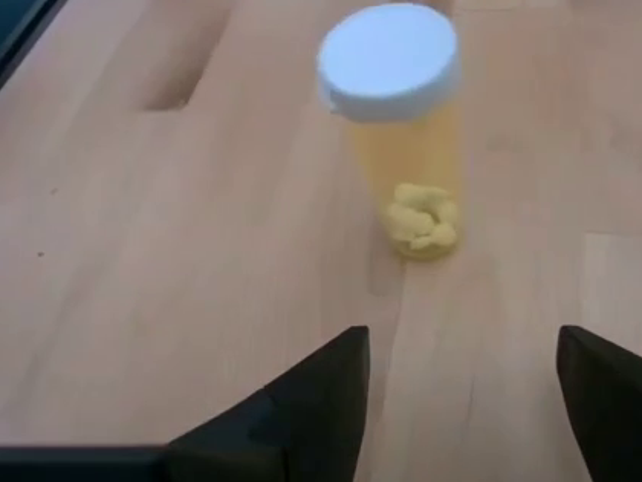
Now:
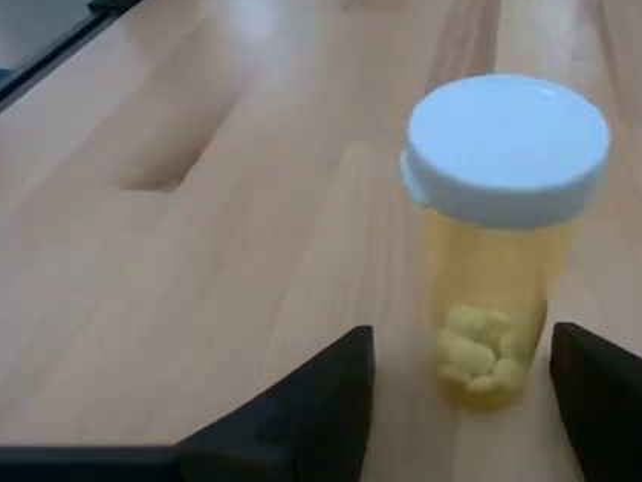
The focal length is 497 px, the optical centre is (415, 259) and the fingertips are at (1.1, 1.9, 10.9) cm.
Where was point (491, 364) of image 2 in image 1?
[431, 227]
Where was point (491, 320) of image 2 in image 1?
[431, 194]
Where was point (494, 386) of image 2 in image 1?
[432, 242]
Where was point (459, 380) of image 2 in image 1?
[405, 240]
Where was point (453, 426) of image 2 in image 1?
[401, 275]
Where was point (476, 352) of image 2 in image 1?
[418, 219]
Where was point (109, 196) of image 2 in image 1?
[132, 119]
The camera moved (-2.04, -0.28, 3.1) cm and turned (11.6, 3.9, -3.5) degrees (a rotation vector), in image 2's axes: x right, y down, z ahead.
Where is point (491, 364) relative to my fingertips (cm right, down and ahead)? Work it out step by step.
Match in image 1: (431, 227)
Lens distortion: small
Without the rotation = (431, 227) rotated by (-11.6, -3.9, 3.5) degrees = (396, 328)
Parallax in x = 396 - 491 = -95 px
Pixels from centre = 396 - 415 = -19 px
Depth = (focal length · move right - pixels from centre · move ahead) / parallax = (497 · (-2.04) - (-19) · 3.1) / (-95) = (-1013.88 - (-58.9)) / (-95) = -954.98 / (-95) = 10.1 cm
Right of the camera = (x - centre x) · depth / focal length = (491 - 415) · 10.1 / 497 = 1.5 cm
Down from the camera = (y - centre y) · depth / focal length = (364 - 259) · 10.1 / 497 = 2.1 cm
Offset = (right, down, depth) - fingertips = (1.5, 2.1, 10.1) - (1.1, 1.9, 10.9) = (0.4, 0.2, -0.8) cm
Between the fingers? yes
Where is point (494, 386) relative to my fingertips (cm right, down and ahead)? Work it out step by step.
Match in image 1: (432, 242)
Lens distortion: small
Without the rotation = (432, 242) rotated by (-11.6, -3.9, 3.5) degrees = (396, 343)
Parallax in x = 396 - 494 = -98 px
Pixels from centre = 396 - 415 = -19 px
Depth = (focal length · move right - pixels from centre · move ahead) / parallax = (497 · (-2.04) - (-19) · 3.1) / (-98) = (-1013.88 - (-58.9)) / (-98) = -954.98 / (-98) = 9.7 cm
Right of the camera = (x - centre x) · depth / focal length = (494 - 415) · 9.7 / 497 = 1.5 cm
Down from the camera = (y - centre y) · depth / focal length = (386 - 259) · 9.7 / 497 = 2.5 cm
Offset = (right, down, depth) - fingertips = (1.5, 2.5, 9.7) - (1.1, 1.9, 10.9) = (0.4, 0.6, -1.2) cm
Between the fingers? yes
